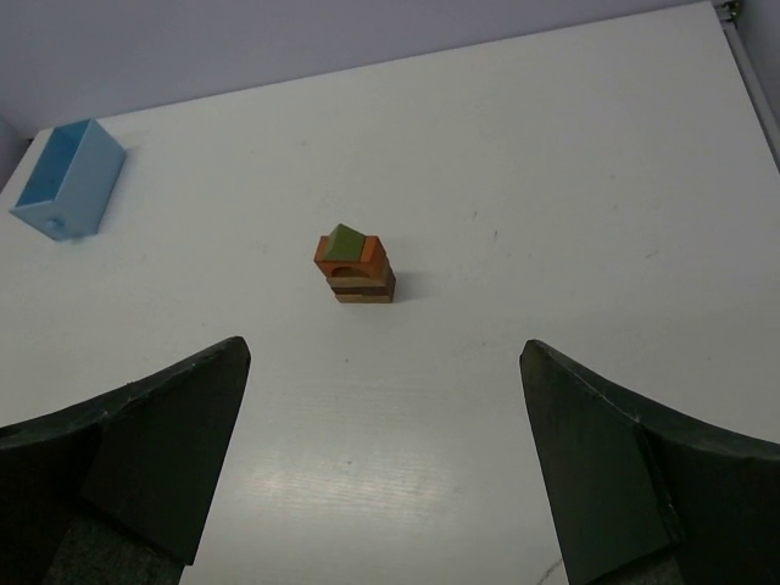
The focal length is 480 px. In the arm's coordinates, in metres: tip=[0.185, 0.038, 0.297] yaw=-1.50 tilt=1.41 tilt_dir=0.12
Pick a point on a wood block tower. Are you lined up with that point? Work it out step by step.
Wood block tower: at (355, 266)
Going straight down, the gripper lands at: (495, 486)
Offset right in the picture ≈ -0.104 m
Offset up in the picture ≈ 0.185 m
Picture right, in the arm's axes = (cos(yaw), sin(yaw)) = (cos(-1.50), sin(-1.50)) = (0.071, -0.997)
Picture up, in the arm's axes = (-sin(yaw), cos(yaw)) = (0.997, 0.071)
Move = offset right × picture right + offset up × picture up = -0.104 × (0.071, -0.997) + 0.185 × (0.997, 0.071) = (0.177, 0.117) m
Goal = tip + move = (0.185, 0.038) + (0.177, 0.117) = (0.362, 0.155) m
Length of the move = √(0.177² + 0.117²) = 0.212 m
Lined up (within 0.02 m)? 0.212 ≥ 0.02, so no
